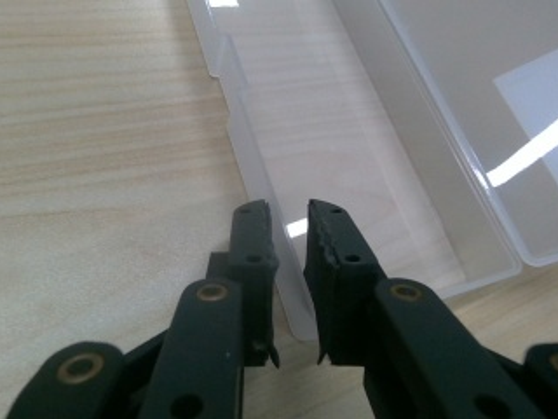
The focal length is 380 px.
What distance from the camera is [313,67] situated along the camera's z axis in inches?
6.01

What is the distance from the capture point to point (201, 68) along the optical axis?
0.135m

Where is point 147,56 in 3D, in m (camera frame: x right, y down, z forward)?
(-0.046, -0.054, 0.130)

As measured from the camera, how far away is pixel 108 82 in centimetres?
12.1

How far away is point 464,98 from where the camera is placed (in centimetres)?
16.9

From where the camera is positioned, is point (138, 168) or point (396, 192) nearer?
point (138, 168)

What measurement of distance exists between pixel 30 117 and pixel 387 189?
11.9 centimetres

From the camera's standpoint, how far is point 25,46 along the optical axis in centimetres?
11.7

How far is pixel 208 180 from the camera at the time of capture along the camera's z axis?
0.118m

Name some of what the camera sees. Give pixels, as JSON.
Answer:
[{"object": "glossy clear plastic case", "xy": [368, 149]}]

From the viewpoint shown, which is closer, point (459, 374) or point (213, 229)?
point (459, 374)

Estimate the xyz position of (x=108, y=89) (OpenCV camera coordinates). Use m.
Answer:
(-0.056, -0.039, 0.120)

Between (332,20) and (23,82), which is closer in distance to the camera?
(23,82)

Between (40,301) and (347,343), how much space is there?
7.5 cm

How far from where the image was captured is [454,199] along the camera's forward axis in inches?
5.27

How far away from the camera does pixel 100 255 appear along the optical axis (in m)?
0.099

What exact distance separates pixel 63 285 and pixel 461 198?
0.126m
